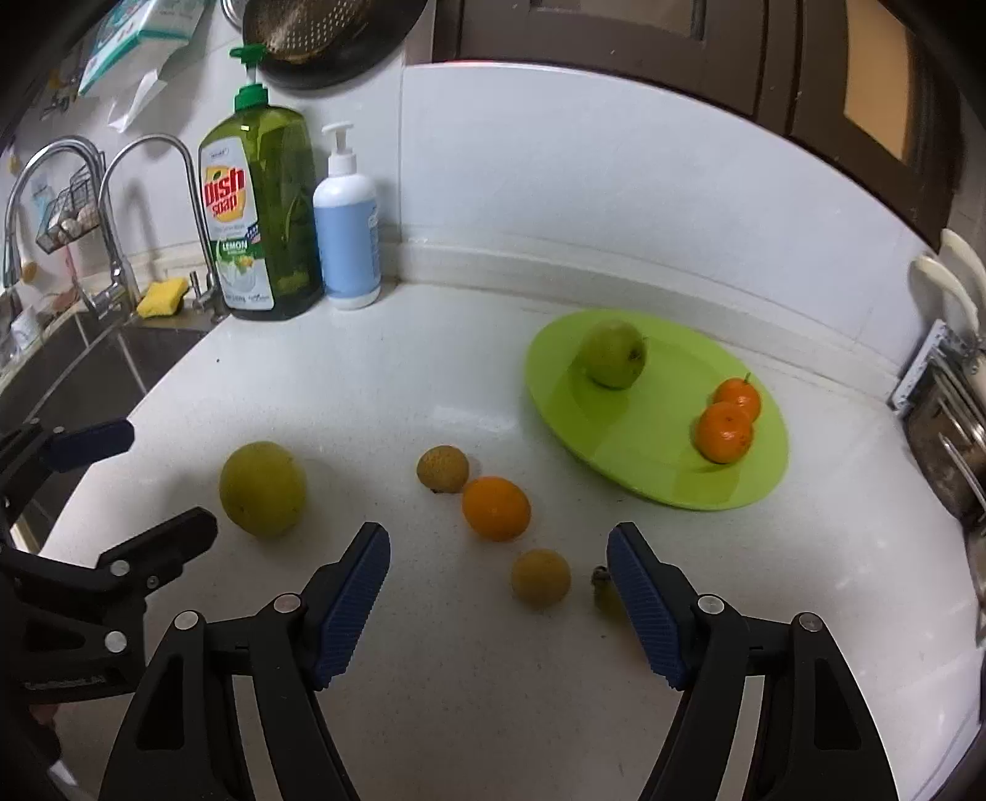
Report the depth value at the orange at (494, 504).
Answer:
approx. 18.1 cm
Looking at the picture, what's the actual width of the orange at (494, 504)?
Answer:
approx. 3.3 cm
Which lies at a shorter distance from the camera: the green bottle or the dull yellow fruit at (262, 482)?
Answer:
the dull yellow fruit
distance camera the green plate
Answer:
approx. 25.2 cm
